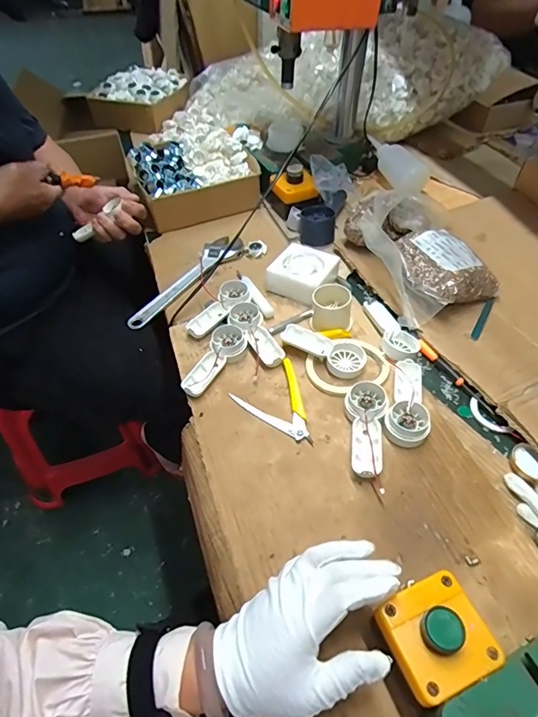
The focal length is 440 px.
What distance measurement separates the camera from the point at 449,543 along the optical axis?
411mm

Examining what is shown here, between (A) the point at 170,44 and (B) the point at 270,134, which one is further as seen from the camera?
(A) the point at 170,44

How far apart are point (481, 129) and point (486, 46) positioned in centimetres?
15.8

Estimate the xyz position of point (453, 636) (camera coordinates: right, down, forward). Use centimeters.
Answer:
(13.0, 19.6, 30.8)

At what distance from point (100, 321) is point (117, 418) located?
0.201 meters

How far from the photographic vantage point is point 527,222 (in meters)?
0.755

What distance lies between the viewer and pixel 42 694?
1.052 feet

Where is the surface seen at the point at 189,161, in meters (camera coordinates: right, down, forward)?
(-0.151, -0.375, 0.833)

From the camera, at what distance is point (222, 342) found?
0.575m

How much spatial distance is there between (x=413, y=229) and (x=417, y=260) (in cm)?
8.9

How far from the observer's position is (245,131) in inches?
33.03

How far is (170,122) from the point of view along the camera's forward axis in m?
1.056

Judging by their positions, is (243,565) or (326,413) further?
(326,413)

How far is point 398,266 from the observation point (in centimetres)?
58.4

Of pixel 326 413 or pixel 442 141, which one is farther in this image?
pixel 442 141

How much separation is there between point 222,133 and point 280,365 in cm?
55.2

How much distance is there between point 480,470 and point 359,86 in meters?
0.705

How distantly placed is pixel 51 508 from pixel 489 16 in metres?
1.796

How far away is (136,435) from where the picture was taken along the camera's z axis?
1.110 m

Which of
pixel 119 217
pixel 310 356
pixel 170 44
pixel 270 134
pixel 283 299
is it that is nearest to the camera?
pixel 310 356

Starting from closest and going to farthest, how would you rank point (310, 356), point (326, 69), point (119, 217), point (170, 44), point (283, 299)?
point (310, 356)
point (283, 299)
point (119, 217)
point (326, 69)
point (170, 44)

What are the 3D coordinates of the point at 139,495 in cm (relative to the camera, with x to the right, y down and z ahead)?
(-35.1, 37.1, 118.3)

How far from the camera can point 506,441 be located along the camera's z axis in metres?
0.486
